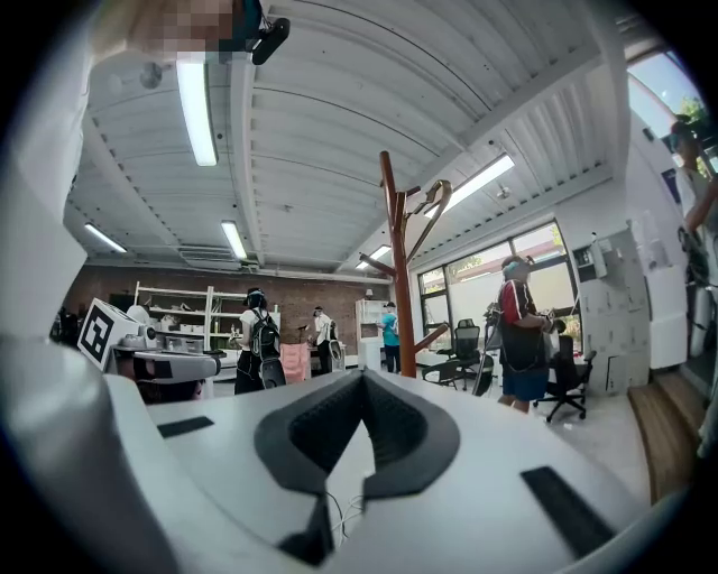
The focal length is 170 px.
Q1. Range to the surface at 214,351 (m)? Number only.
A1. 1.76

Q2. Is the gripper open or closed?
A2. The black gripper fingers look like they meet or nearly meet at their tips, with a gap between them nearer the camera, so it appears closed or almost closed.

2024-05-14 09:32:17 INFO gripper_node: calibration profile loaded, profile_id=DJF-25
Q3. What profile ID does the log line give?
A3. The profile ID in the log line is DJF-25.

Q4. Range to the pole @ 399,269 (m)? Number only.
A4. 0.38

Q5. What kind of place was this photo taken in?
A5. It was taken in a large indoor room like a workshop or lab, with a white ribbed ceiling and a brick wall at the back.

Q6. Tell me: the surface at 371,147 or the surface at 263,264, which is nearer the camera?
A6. surface at 371,147

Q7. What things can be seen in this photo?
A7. There are several people, some with backpacks, along with a brown wooden stand with pegs, office chairs, white shelves, ceiling lights and large windows.

